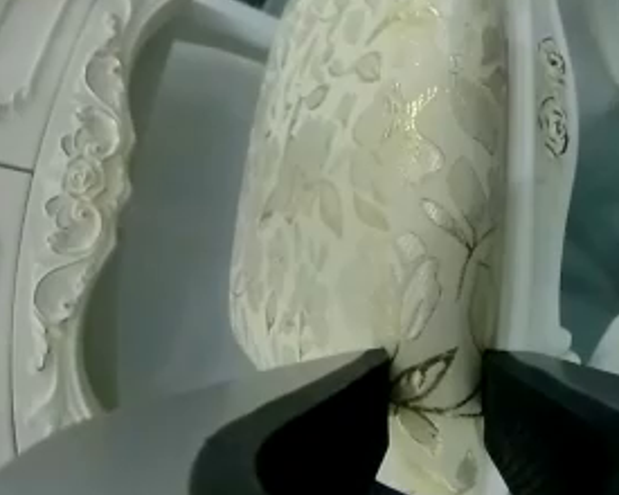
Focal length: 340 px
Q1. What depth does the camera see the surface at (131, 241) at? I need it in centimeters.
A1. 69.3 cm, roughly.

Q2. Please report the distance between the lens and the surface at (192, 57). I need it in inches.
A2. Its depth is about 29.4 in.

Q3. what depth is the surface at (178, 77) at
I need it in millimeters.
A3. I'd say 736 mm.

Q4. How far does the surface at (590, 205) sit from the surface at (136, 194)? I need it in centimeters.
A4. Around 82.2 cm.

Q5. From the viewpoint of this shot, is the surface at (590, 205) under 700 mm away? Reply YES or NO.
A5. YES

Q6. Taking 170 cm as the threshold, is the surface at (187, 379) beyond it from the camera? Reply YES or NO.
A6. NO

